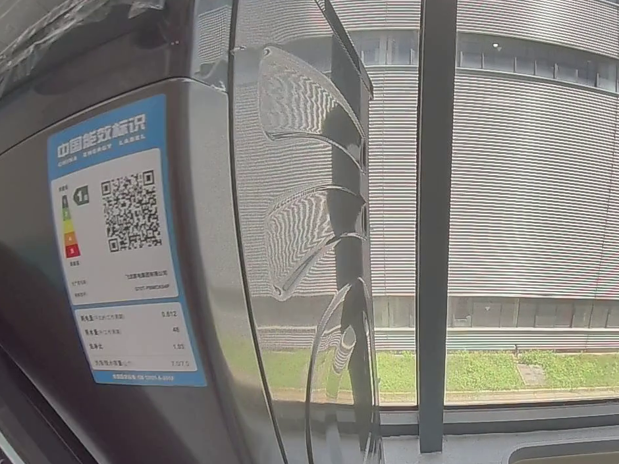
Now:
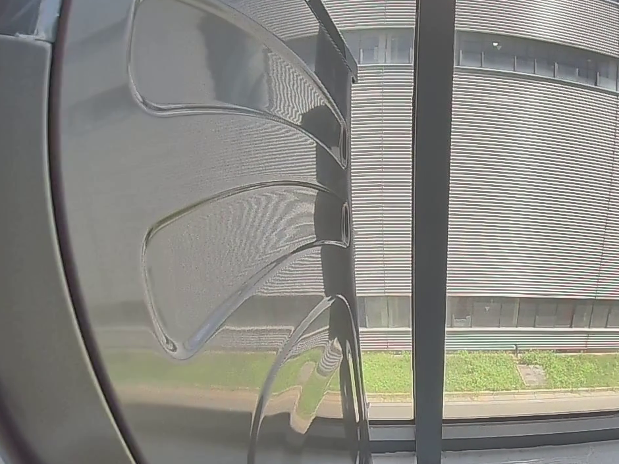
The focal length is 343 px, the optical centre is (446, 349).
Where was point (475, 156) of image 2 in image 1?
[477, 158]
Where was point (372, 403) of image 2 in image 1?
[380, 394]
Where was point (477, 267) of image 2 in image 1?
[477, 267]
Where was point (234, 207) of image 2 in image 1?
[305, 205]
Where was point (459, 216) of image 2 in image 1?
[460, 218]
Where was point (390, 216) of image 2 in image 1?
[392, 218]
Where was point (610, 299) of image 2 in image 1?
[601, 293]
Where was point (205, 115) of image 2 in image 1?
[293, 142]
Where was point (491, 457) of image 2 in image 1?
[489, 441]
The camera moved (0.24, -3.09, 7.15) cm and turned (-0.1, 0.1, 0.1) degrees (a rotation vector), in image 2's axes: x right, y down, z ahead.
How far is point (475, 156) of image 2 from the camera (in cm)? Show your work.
In image 1: (477, 158)
Lens distortion: too large to triangulate
Depth ≈ 72.8 cm
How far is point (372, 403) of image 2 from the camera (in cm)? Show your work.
In image 1: (380, 394)
Lens distortion: small
Corrected for the turn = (380, 394) rotated by (0.1, -0.1, -0.1) degrees = (379, 394)
Disparity in y = 394 − 403 = -9 px, too small to triangulate
Depth ≈ 96.5 cm
